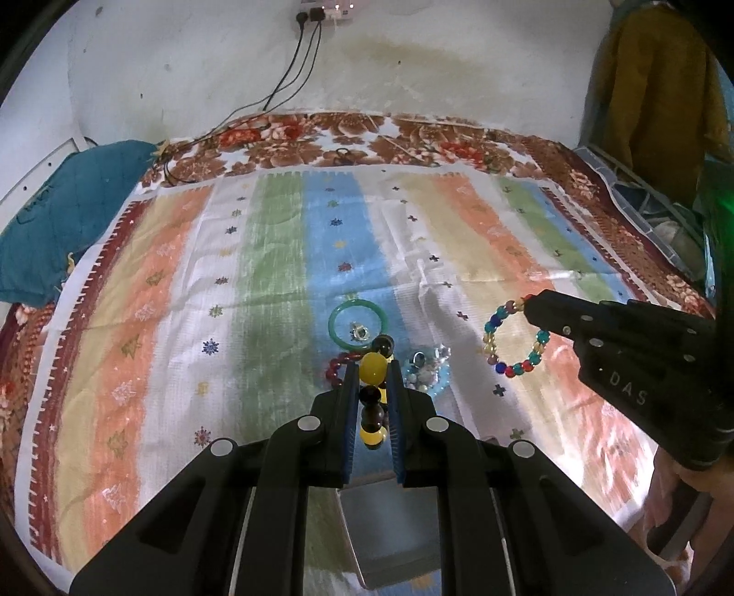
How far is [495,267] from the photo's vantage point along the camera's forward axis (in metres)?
0.443

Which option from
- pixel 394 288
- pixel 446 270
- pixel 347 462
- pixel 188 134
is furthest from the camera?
pixel 188 134

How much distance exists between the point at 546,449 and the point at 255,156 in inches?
34.11

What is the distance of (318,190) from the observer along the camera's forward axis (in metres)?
0.553

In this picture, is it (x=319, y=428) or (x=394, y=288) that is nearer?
(x=319, y=428)

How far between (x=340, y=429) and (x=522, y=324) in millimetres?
374

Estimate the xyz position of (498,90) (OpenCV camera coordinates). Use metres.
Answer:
(0.467, -0.782, 0.738)

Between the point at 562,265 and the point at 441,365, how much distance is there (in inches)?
15.43

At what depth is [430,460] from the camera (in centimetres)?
6.7

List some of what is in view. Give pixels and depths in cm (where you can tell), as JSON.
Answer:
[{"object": "floral bedspread", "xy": [321, 137], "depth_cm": 72.4}, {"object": "grey box", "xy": [390, 527], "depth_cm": 19.8}, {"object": "striped cloth", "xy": [275, 275], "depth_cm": 39.3}, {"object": "yellow-and-dark bead bracelet", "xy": [372, 371]}, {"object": "green bangle", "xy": [357, 326]}, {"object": "teal cushion", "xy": [69, 215]}]

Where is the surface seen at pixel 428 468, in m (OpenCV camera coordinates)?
(0.015, 0.044, 0.065)

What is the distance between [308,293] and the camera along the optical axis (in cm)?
37.8

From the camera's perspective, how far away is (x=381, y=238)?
0.465m

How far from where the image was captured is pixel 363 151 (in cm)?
69.7

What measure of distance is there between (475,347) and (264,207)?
448 mm

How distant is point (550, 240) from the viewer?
548 mm

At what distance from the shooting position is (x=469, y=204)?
0.591 m

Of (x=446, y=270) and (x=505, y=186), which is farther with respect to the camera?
(x=505, y=186)
